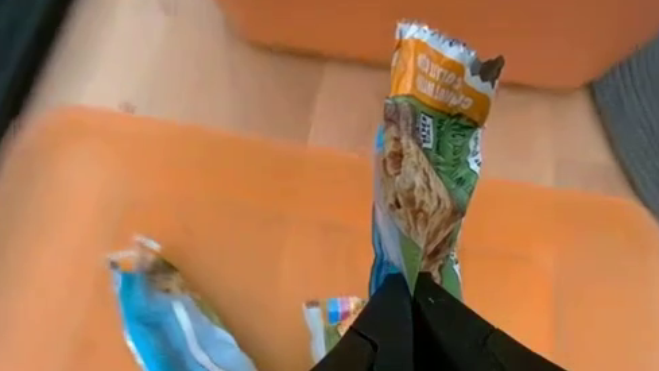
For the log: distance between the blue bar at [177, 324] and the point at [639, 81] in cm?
28.6
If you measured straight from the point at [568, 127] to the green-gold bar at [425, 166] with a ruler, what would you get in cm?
18.7
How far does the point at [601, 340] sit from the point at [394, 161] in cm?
17.7
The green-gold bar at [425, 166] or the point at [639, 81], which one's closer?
green-gold bar at [425, 166]
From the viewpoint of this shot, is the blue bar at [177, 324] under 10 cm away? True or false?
false
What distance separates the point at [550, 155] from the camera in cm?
23.6
